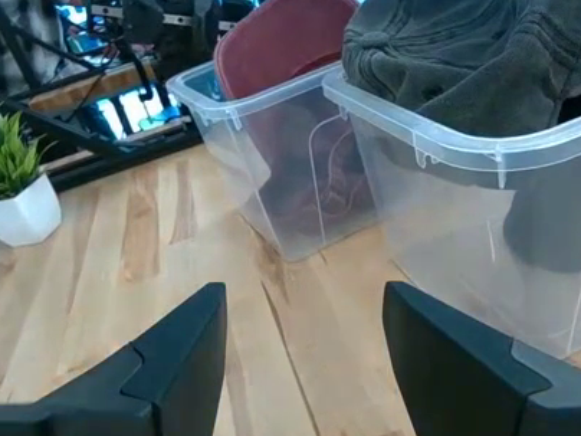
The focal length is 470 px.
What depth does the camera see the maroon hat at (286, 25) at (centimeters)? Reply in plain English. The maroon hat at (286, 25) sits about 46.1cm away.
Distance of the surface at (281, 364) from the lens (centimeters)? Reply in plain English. Estimated at 31.2cm.
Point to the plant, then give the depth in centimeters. (0, 173), 53.5cm
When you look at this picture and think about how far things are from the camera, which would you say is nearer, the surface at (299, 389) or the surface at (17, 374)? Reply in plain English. Looks like the surface at (299, 389).
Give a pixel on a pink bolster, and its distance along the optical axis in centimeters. No pink bolster in view, so I can't say.
